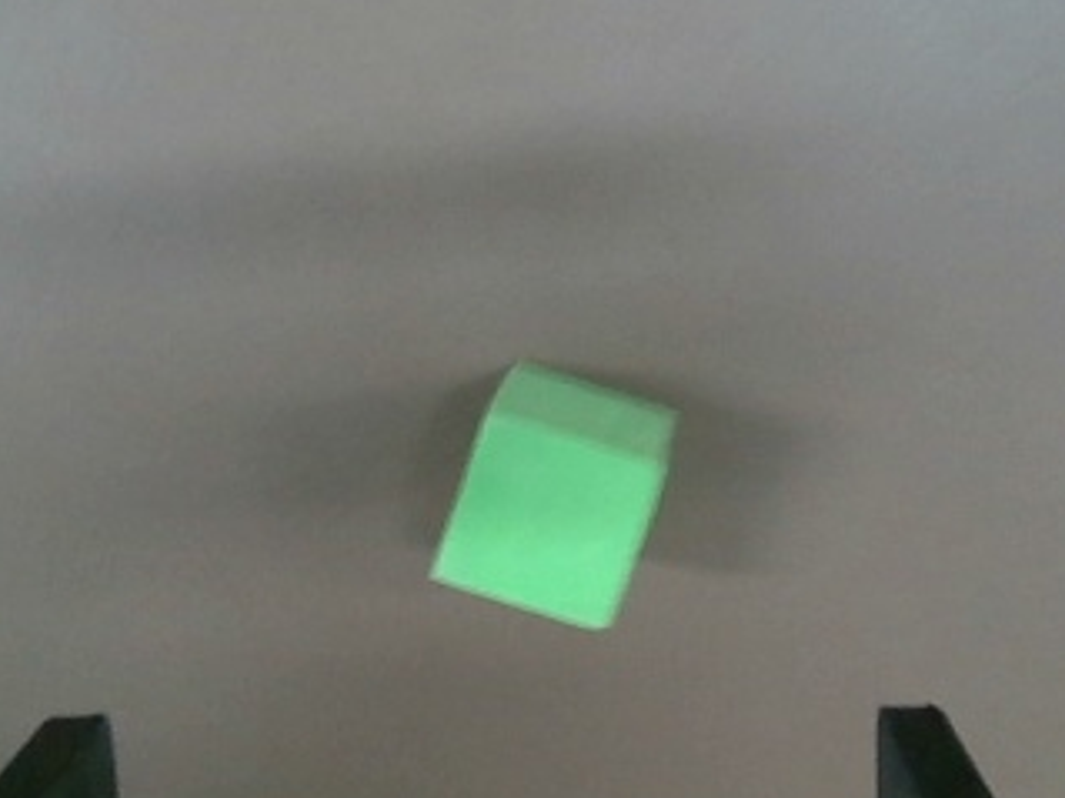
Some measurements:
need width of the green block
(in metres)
about 0.061 metres
